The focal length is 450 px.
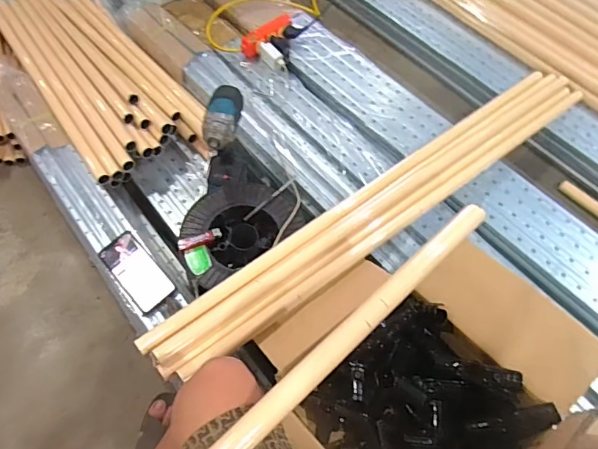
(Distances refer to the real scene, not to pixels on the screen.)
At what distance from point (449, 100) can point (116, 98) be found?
864mm

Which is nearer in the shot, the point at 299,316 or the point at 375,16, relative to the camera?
the point at 299,316

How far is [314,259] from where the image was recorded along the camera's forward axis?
2.663 feet

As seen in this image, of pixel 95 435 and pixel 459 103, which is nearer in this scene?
pixel 95 435

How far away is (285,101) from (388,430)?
0.787m

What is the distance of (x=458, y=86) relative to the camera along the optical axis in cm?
125.5

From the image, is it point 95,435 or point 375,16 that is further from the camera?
point 375,16

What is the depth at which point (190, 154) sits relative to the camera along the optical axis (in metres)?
1.065

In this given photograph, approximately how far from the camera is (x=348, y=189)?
97.4 cm

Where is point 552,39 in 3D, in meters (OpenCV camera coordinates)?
(0.681, -0.500, 1.283)

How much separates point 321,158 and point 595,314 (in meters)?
0.634

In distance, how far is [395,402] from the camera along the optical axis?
77.1 centimetres

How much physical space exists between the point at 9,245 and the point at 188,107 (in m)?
0.529

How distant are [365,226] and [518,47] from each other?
79.3 cm

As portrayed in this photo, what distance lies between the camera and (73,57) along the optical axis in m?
1.108

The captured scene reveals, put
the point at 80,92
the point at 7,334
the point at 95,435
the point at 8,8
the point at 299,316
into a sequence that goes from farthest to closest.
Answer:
the point at 8,8 → the point at 80,92 → the point at 7,334 → the point at 95,435 → the point at 299,316

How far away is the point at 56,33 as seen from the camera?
1183mm

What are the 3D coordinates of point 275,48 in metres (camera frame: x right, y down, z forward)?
(-0.064, -0.463, 1.188)

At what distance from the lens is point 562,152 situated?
3.839 ft

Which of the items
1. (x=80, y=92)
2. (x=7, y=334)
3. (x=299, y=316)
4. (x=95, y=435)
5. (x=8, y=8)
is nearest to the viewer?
(x=299, y=316)

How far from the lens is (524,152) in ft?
3.918

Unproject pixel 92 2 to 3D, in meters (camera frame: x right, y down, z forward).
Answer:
(-0.628, -0.674, 1.320)

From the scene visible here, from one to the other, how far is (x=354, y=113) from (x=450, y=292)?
55.3 cm
